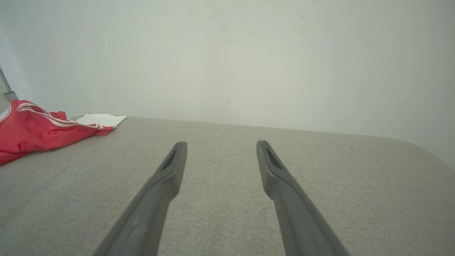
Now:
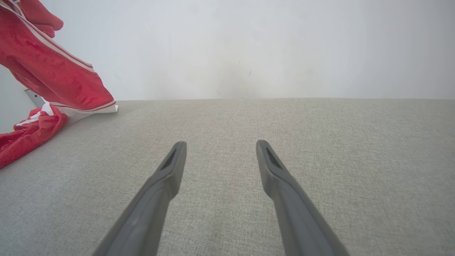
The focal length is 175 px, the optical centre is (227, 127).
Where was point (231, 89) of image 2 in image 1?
[213, 114]
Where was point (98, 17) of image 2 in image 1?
[98, 37]
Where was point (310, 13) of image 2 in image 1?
[279, 63]
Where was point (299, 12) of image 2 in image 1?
[272, 61]
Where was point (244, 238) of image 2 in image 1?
[220, 220]
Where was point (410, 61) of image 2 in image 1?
[353, 106]
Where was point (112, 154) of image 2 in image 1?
[112, 161]
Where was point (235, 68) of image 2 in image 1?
[218, 97]
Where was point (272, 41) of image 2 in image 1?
[250, 80]
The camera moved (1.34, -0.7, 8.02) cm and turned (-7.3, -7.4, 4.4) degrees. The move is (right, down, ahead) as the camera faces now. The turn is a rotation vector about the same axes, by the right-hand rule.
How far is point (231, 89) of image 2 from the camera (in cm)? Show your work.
Same point in image 1: (213, 114)
Lens distortion: small
Corrected for the turn = (213, 114) rotated by (7.3, 7.4, -4.4) degrees = (234, 92)
Parallax in x = 234 - 231 = 3 px, too small to triangulate
Depth by eye ~ 62.3 cm
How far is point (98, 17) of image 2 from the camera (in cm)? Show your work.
Same point in image 1: (98, 37)
Lens distortion: too large to triangulate
Depth by eye ~ 61.9 cm
